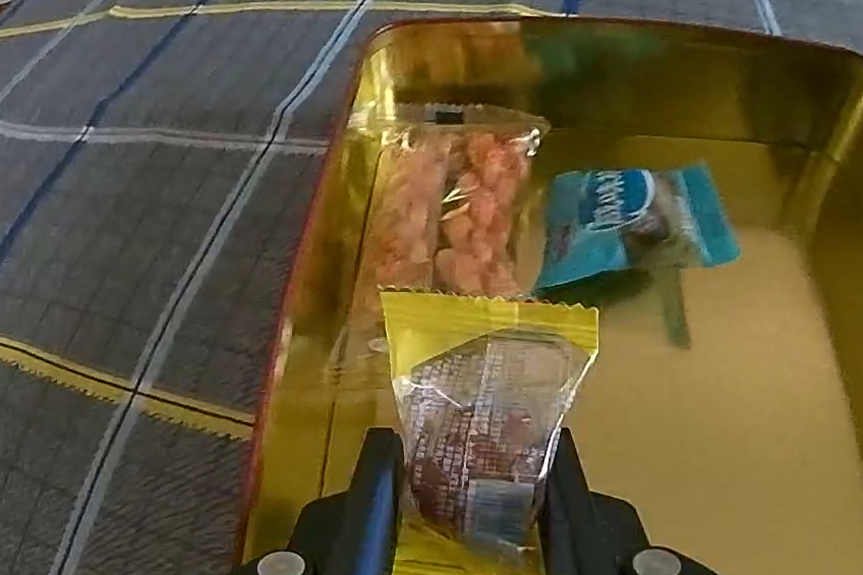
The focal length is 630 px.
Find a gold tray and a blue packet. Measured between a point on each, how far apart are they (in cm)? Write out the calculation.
Gold tray: pixel (849, 424), depth ≈ 15.5 cm
Blue packet: pixel (606, 218), depth ≈ 17.2 cm
Gap across the image ≈ 9.3 cm
Depth gap = 17.2 - 15.5 = 1.7 cm
Straight-line distance = √(gap across the image² + depth gap²) = √(9.3² + 1.7²) = 9.5 cm
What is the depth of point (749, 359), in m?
0.169
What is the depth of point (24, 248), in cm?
20.7
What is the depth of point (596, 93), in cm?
20.6
